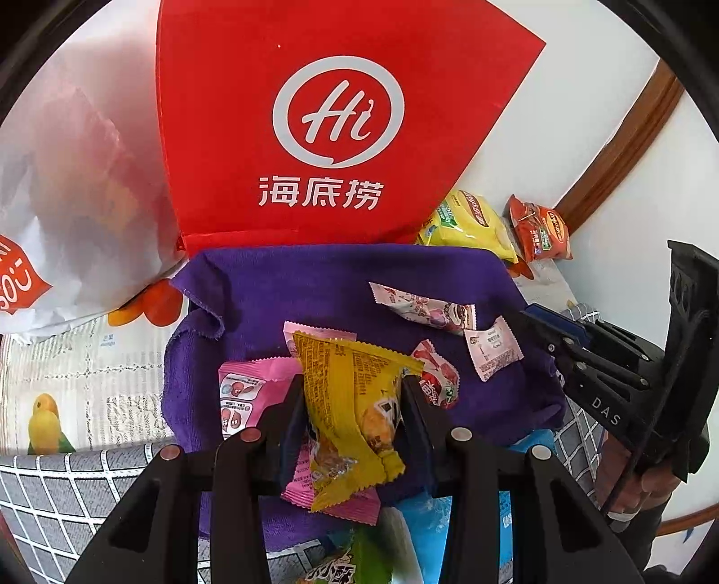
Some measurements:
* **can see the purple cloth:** Yes.
